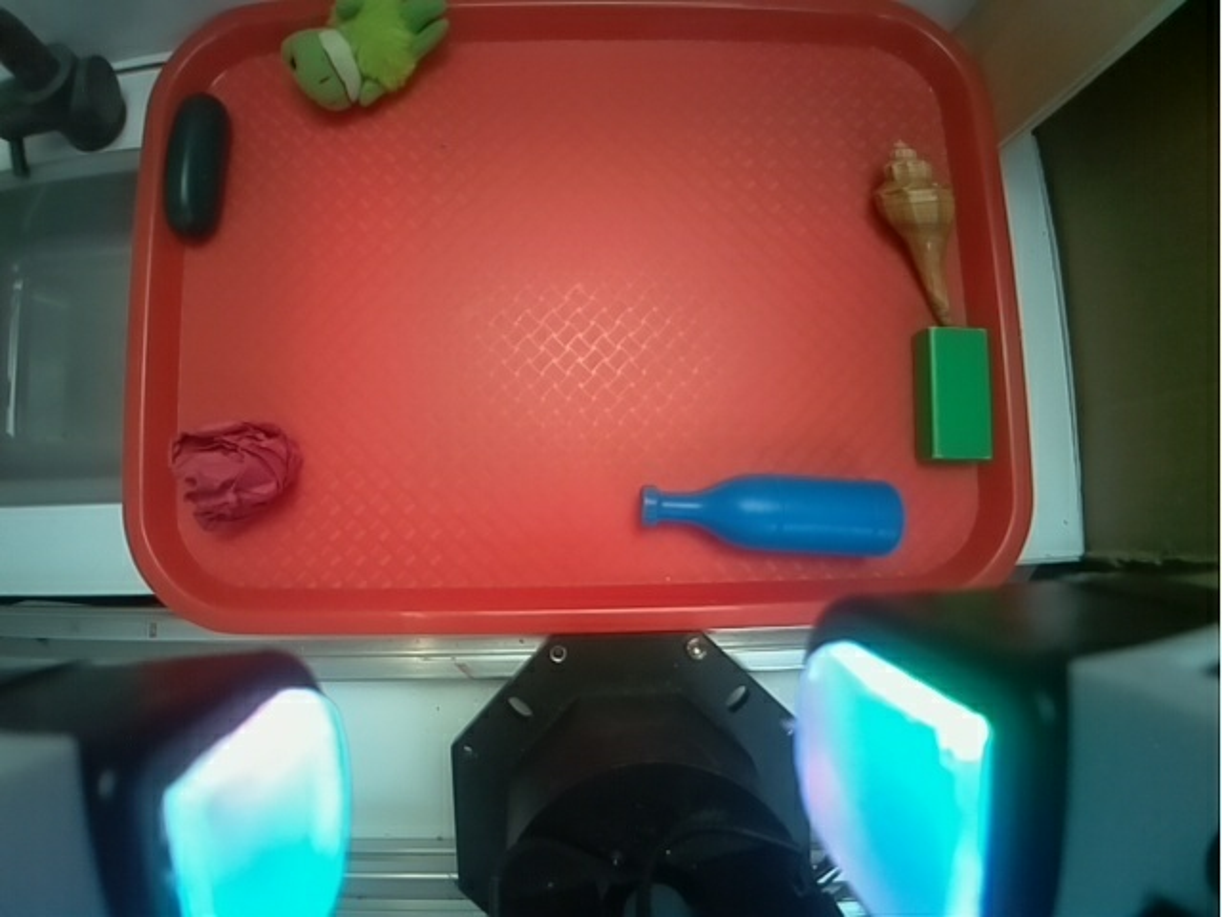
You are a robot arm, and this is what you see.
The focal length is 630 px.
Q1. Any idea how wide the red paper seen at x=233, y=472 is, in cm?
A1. 4.7 centimeters

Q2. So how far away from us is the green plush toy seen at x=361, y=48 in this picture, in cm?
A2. 28.2 centimeters

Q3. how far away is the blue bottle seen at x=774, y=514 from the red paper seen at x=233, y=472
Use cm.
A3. 22.5 centimeters

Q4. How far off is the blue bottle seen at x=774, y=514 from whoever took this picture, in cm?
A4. 27.4 centimeters

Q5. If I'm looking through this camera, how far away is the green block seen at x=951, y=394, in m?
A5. 0.288 meters

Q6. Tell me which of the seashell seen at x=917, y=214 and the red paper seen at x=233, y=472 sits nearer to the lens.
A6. the red paper

